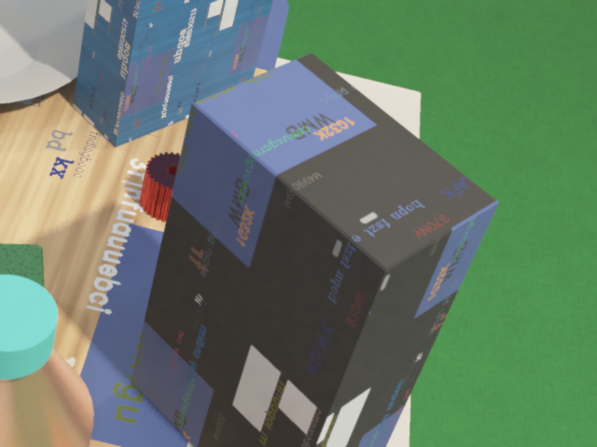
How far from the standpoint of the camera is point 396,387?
0.52 metres

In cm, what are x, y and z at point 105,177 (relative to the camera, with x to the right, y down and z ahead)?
(-10.0, -2.4, 66.2)

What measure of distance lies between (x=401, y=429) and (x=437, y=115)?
125.7 cm

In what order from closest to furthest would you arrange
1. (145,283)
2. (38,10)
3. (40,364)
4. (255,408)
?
(40,364) → (255,408) → (145,283) → (38,10)

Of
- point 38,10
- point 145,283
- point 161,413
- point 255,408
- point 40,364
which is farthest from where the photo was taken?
point 38,10

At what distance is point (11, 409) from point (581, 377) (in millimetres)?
1206

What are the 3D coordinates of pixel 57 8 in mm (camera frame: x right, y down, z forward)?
(-139, -124, 736)

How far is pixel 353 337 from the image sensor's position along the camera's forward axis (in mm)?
447

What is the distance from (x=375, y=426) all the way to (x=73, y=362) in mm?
141

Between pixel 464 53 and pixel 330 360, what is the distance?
1526 mm

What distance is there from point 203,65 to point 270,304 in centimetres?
24.6

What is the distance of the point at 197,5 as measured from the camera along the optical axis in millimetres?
648

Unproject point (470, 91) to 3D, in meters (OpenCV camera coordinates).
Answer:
(0.252, -0.193, 1.869)

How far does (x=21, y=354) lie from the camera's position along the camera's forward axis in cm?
36.9

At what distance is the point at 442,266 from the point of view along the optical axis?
18.13 inches

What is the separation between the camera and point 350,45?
1.89 meters

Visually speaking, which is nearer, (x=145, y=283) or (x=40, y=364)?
(x=40, y=364)

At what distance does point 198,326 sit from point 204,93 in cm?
22.2

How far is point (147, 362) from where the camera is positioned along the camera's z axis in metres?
0.55

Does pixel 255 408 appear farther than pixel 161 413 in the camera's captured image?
No

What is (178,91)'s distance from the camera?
0.69 metres

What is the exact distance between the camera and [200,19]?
658 mm
